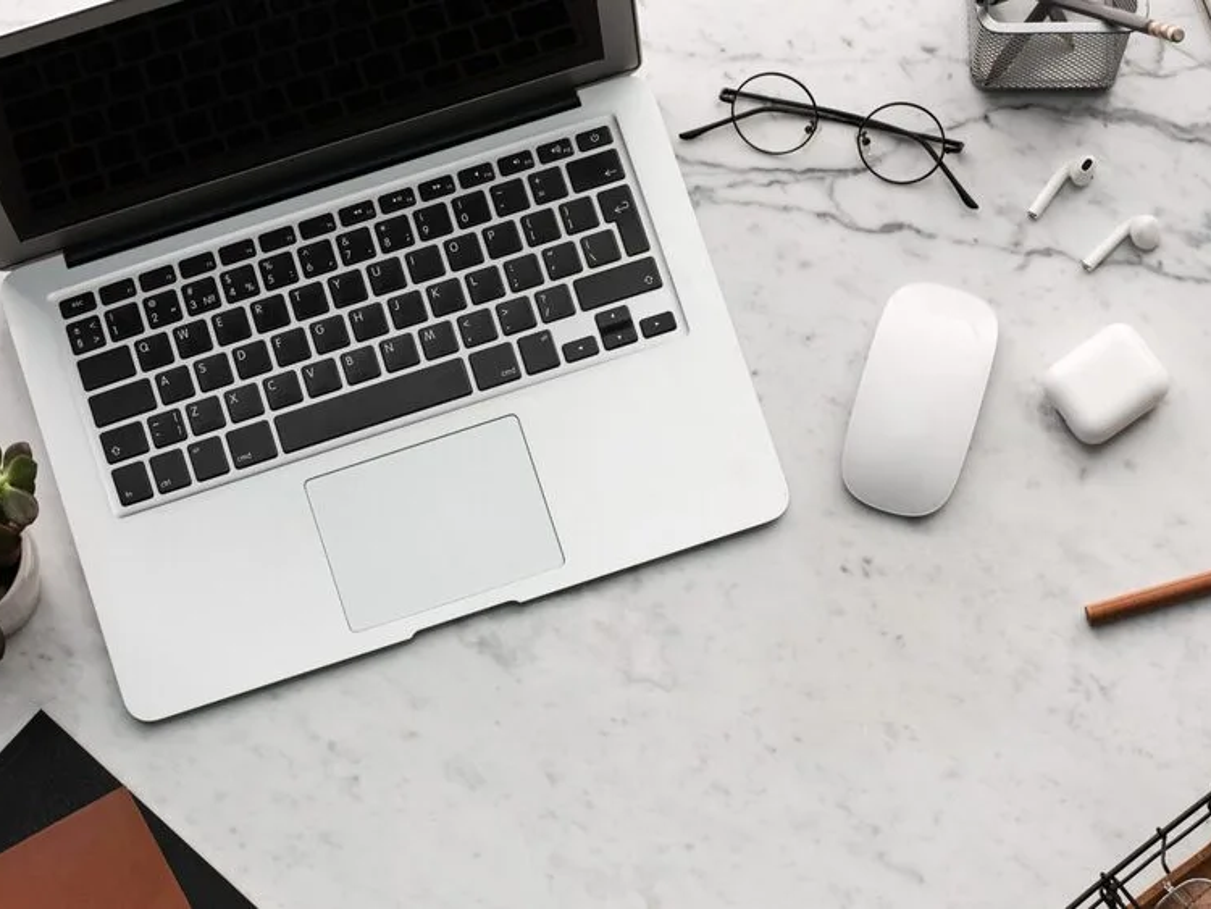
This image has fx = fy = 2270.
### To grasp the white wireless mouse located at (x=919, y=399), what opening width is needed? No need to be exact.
around 6 centimetres

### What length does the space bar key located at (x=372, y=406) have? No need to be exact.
around 9 centimetres

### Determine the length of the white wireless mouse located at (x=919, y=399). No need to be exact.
around 11 centimetres

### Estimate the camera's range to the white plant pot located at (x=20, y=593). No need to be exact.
around 106 centimetres

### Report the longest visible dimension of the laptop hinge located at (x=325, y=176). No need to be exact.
around 26 centimetres

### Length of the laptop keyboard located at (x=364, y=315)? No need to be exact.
around 28 centimetres

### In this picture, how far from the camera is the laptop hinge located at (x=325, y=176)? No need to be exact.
around 109 centimetres

